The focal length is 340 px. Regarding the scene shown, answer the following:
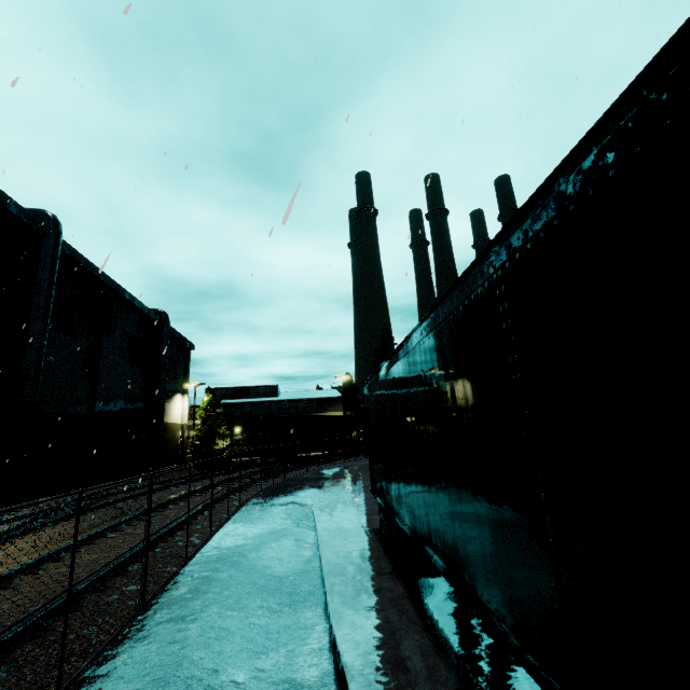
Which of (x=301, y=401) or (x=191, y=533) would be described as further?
(x=301, y=401)

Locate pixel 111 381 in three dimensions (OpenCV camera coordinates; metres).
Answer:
(-19.57, 3.03, 28.92)

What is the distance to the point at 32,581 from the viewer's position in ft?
22.5

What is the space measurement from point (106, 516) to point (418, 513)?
1397 centimetres

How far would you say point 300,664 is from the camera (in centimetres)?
458

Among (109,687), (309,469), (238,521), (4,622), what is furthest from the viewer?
(309,469)

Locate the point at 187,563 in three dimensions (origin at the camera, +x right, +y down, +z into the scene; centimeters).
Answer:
(-349, 482, 762)

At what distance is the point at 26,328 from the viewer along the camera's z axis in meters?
18.6

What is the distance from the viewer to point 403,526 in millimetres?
5516

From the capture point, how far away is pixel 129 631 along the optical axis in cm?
508

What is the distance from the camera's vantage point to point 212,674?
13.9 ft

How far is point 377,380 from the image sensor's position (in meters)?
7.32

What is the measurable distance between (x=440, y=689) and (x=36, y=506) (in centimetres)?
2016

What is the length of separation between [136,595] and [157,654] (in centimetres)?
203

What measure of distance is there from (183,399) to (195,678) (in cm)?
4581

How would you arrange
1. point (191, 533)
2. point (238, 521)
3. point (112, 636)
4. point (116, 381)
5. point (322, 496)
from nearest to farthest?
1. point (112, 636)
2. point (191, 533)
3. point (238, 521)
4. point (322, 496)
5. point (116, 381)

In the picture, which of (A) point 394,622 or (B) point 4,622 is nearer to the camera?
(A) point 394,622

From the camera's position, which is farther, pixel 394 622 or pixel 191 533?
pixel 191 533

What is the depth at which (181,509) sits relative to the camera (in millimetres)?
13289

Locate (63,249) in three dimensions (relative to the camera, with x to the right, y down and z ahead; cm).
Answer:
(-1808, -612, 2212)

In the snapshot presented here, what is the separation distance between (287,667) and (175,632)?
1.75m

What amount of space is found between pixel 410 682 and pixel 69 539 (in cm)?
1179

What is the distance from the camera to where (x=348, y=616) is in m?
4.80
